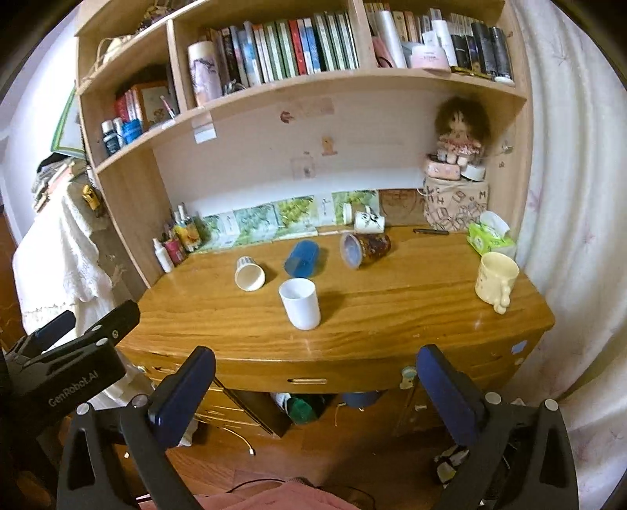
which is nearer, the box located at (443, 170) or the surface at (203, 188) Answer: the box located at (443, 170)
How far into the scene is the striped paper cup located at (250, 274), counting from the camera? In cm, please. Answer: ~58.6 centimetres
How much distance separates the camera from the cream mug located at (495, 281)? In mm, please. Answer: ~384 millimetres
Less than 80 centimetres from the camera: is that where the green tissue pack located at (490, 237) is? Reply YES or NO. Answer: YES
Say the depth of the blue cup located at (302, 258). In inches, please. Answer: ~22.4 inches
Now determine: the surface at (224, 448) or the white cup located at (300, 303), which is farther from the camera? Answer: the surface at (224, 448)
